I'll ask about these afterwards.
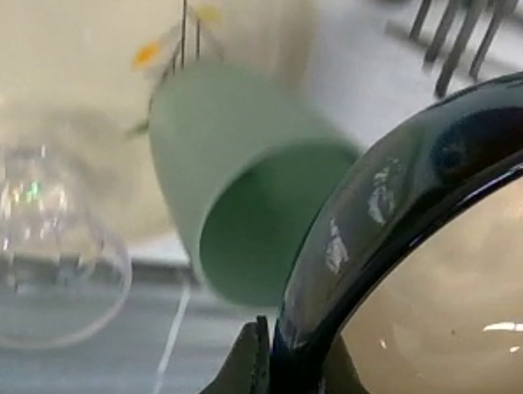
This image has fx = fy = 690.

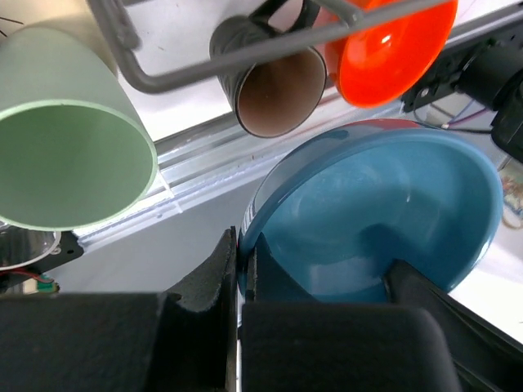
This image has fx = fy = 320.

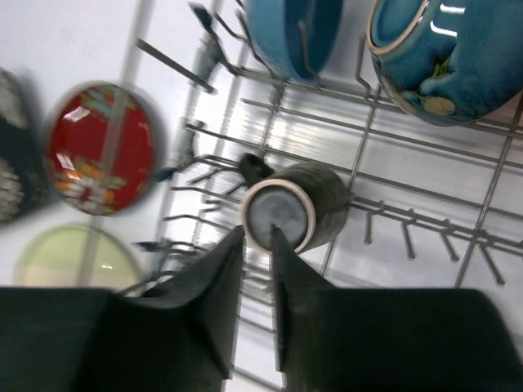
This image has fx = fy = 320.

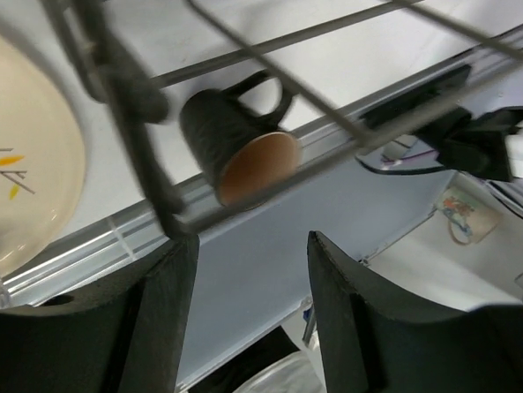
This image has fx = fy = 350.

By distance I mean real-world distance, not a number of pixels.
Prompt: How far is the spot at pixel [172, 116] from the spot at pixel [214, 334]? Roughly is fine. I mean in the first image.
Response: Estimated: 0.17 meters.

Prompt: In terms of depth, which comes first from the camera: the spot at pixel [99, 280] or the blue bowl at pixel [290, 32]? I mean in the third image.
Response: The blue bowl at pixel [290, 32] is closer to the camera.

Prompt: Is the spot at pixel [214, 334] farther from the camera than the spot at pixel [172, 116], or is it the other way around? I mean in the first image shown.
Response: The spot at pixel [214, 334] lies farther out.

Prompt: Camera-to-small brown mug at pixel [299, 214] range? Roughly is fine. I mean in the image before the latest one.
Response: Approximately 0.19 meters.

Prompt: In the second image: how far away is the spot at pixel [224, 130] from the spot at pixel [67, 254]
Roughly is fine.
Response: Roughly 0.21 meters in a straight line.

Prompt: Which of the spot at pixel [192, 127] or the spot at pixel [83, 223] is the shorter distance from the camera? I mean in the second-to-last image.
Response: The spot at pixel [192, 127] is nearer.

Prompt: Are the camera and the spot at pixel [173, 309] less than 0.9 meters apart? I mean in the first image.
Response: Yep.

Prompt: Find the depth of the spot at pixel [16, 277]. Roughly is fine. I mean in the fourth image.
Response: Looks like 0.28 meters.

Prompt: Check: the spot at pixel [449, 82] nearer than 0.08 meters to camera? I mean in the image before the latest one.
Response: Nope.

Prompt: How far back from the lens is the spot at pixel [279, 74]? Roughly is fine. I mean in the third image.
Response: It's about 0.25 meters away.

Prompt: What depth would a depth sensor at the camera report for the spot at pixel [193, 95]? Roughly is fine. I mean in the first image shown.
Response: Roughly 0.29 meters.

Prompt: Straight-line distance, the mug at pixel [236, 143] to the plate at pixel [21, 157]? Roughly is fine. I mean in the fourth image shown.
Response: Approximately 0.13 meters.

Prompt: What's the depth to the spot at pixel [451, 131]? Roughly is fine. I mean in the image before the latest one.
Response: The depth is 0.28 meters.

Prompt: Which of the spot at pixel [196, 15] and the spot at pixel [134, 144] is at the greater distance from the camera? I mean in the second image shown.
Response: I'd go with the spot at pixel [196, 15].

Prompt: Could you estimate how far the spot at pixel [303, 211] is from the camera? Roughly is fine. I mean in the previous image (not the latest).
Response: Its depth is about 0.19 meters.

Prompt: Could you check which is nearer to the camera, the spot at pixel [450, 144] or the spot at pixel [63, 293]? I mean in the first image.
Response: Going with the spot at pixel [450, 144].

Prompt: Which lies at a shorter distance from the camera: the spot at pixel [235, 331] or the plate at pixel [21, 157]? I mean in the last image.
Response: Going with the plate at pixel [21, 157].

